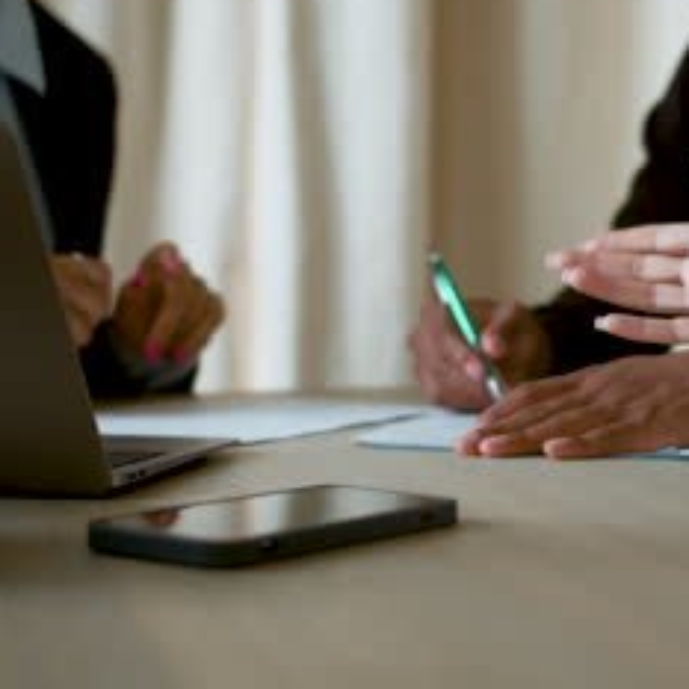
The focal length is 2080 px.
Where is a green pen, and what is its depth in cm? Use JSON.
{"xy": [465, 323], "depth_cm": 130.3}
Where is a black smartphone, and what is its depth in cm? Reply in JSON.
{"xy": [270, 524], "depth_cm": 87.5}
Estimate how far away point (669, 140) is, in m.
1.791
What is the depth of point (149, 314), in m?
1.600
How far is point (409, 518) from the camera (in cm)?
90.6
